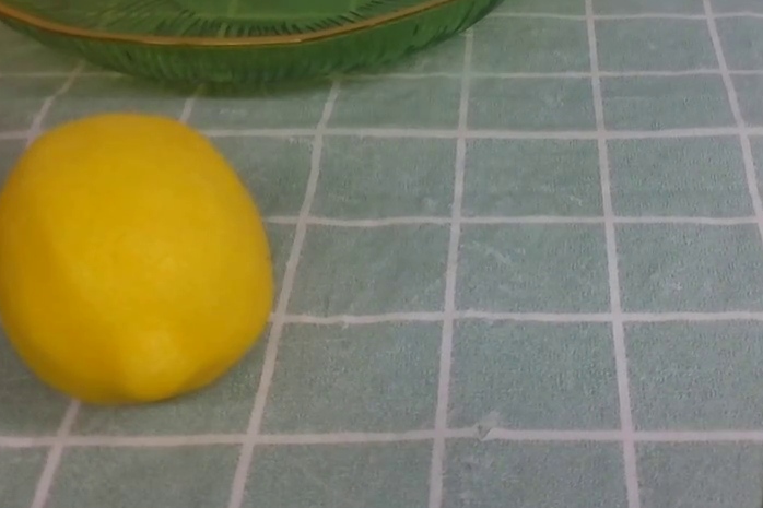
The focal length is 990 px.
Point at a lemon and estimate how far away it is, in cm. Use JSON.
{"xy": [130, 268], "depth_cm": 23.3}
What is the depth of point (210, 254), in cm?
24.4
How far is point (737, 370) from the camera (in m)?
0.270
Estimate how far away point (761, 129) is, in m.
0.348
